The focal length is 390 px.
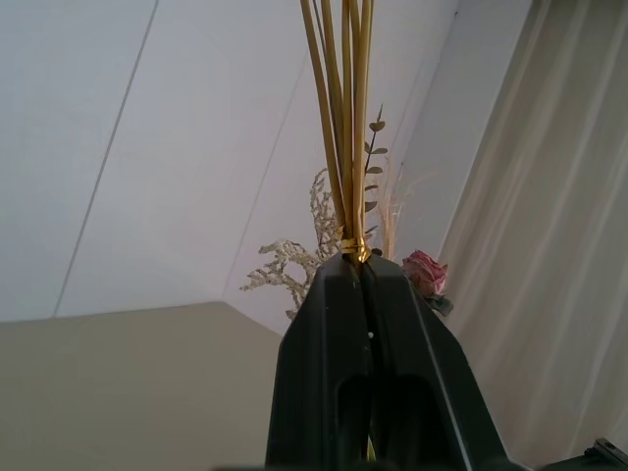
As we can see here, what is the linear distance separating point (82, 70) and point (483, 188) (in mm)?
1019

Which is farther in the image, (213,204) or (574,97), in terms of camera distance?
(574,97)

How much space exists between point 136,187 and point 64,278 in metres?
0.178

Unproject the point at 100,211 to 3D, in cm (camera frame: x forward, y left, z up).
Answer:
(60.1, 33.4, 4.1)

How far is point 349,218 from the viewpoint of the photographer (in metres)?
0.094

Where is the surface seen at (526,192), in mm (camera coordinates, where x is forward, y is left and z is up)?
(1067, -588, 125)

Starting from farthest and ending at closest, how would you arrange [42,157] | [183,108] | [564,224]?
[564,224] → [183,108] → [42,157]

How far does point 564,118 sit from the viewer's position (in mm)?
1045

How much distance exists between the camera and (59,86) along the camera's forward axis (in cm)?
49.8

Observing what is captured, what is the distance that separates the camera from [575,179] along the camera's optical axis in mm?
1012

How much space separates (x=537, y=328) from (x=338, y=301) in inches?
44.18

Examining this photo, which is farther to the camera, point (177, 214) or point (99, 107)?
point (177, 214)

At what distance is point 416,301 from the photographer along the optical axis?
0.242 ft

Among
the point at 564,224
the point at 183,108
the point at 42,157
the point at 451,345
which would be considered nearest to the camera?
the point at 451,345

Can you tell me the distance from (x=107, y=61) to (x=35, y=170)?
18.0 centimetres

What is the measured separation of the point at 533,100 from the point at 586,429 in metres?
0.872

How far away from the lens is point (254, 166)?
0.897 metres

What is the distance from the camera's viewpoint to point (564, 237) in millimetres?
1005

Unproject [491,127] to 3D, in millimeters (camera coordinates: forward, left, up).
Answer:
(1150, -528, 331)

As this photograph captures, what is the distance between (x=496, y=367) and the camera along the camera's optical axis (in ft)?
3.416

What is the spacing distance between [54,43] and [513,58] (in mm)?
1173

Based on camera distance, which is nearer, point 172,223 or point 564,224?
point 172,223

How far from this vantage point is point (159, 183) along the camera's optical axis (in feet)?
2.234
